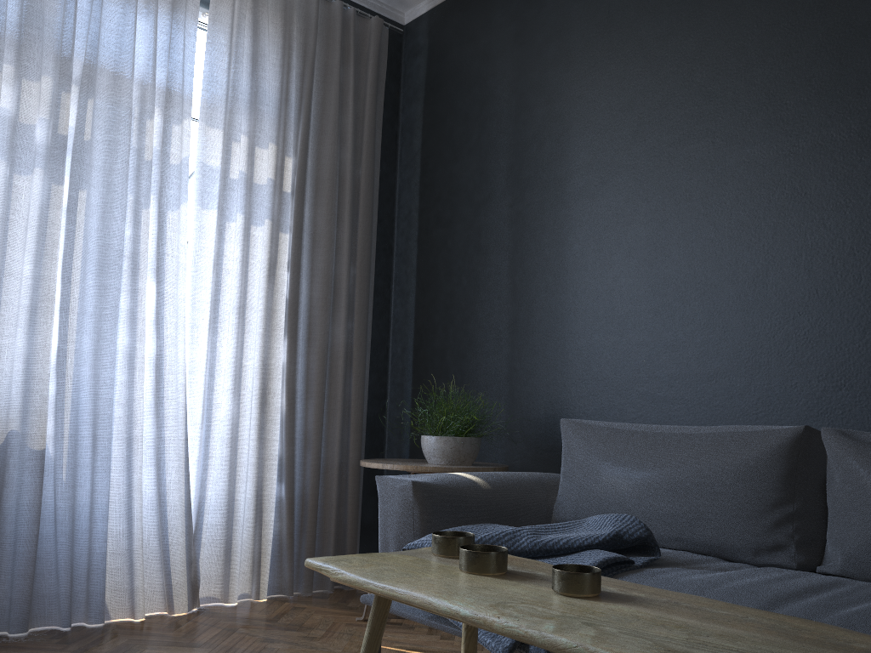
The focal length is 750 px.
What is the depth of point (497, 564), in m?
1.087
